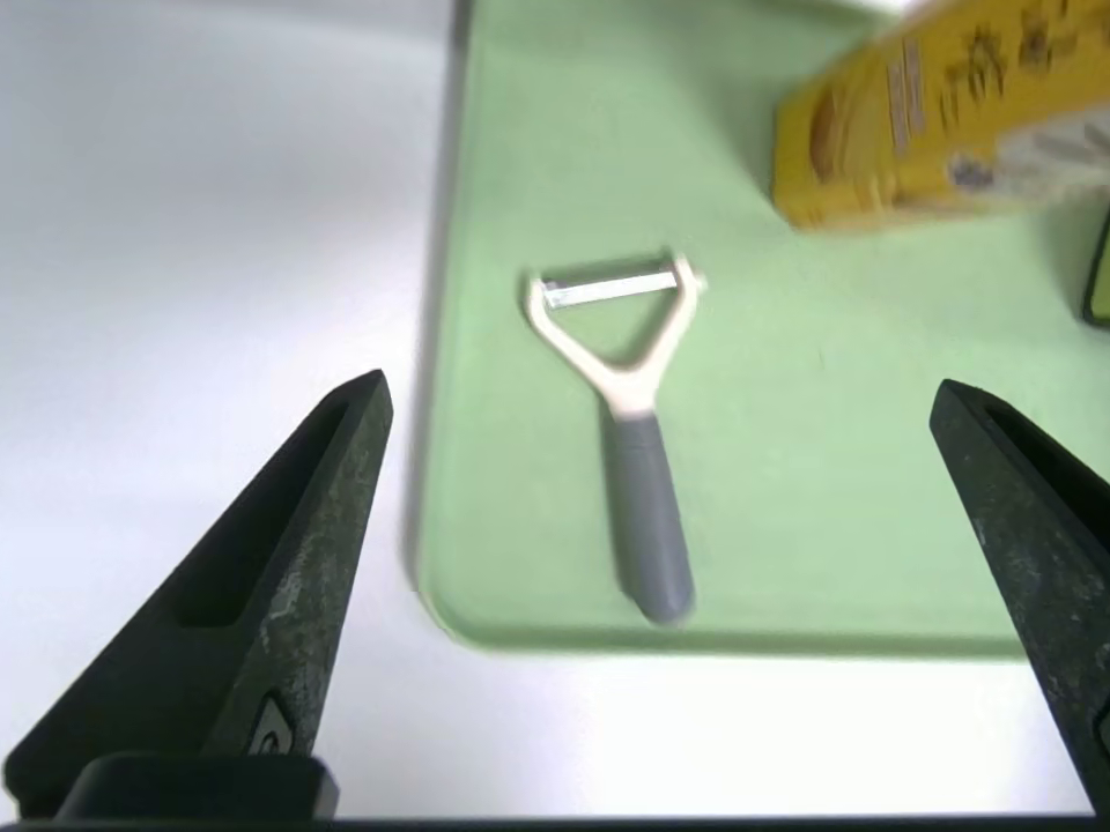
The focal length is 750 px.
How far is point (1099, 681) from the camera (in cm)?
8.4
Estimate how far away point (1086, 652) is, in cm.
8.6
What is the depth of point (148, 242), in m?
0.257
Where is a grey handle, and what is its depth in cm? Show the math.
Location: (642, 487)
Endpoints: (627, 419), (665, 624)
Apparent size = √((665 - 627)² + (624 - 419)²) = 208 px
Real size ≈ 8.3 cm
Depth = focal length · real size / apparent size = 750 · 8.3 / 208 = 29.9 cm
